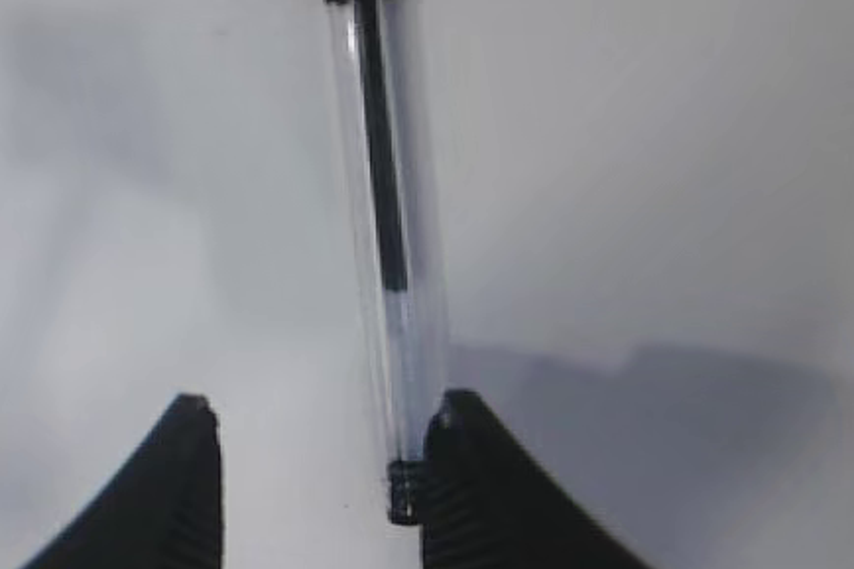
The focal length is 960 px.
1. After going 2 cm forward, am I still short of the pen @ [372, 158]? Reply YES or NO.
YES.
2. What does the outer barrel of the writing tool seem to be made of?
Clear plastic.
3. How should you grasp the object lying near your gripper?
Close gently across its narrow barrel.
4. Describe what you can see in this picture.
A clear pen with a dark ink tube lies on a pale surface, with its black end next to the right one of two black gripper fingers, and soft shadows fall around it.
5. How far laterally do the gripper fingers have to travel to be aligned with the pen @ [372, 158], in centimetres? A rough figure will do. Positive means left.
-1
